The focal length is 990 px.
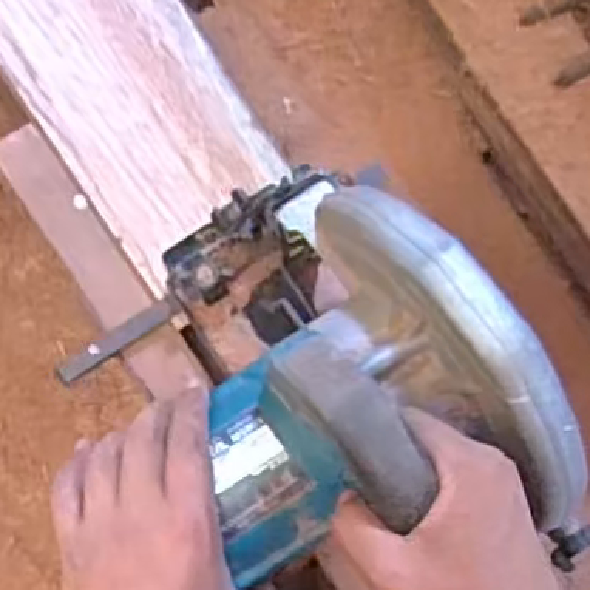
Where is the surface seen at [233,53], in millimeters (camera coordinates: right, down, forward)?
(-43, -173, 740)

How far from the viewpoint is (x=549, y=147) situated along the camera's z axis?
0.661 meters

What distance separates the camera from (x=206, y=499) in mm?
455

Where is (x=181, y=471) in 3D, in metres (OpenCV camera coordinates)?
(-0.053, 0.083, 0.461)

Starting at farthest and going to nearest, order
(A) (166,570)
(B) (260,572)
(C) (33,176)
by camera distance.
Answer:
1. (C) (33,176)
2. (B) (260,572)
3. (A) (166,570)

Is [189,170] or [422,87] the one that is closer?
[189,170]

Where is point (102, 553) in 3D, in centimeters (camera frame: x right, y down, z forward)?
(-8.8, 11.8, 44.8)

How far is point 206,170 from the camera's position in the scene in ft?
2.016

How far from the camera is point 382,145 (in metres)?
0.753

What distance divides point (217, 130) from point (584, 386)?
33.1 centimetres

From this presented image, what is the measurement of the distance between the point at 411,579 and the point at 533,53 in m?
0.395

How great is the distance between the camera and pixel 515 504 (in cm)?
40.8

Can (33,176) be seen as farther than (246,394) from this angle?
Yes

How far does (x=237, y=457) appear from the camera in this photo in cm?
47.5

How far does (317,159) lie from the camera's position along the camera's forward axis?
0.756m

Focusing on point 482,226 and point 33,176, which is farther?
point 482,226

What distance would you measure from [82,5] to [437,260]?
0.990ft

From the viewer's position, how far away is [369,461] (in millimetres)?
398

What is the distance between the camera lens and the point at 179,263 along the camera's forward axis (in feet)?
1.935

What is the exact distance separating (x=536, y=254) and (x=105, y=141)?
1.088 ft

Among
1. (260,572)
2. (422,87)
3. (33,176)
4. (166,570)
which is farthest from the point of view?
(422,87)

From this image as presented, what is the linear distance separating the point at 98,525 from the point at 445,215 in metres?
0.403

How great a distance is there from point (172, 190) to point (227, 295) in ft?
0.237
